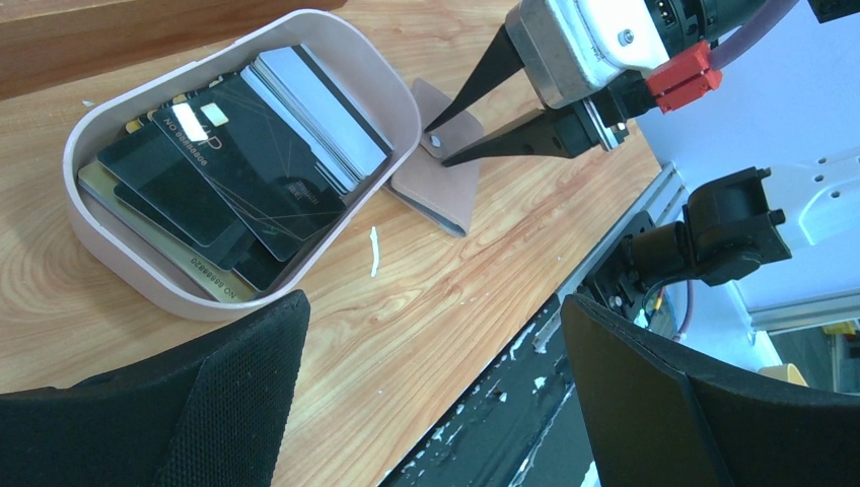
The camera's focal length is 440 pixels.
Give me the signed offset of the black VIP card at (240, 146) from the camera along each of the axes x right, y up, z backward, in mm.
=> (-96, 49, -212)
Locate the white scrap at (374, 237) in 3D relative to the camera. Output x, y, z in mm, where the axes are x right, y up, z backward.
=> (-41, 7, -284)
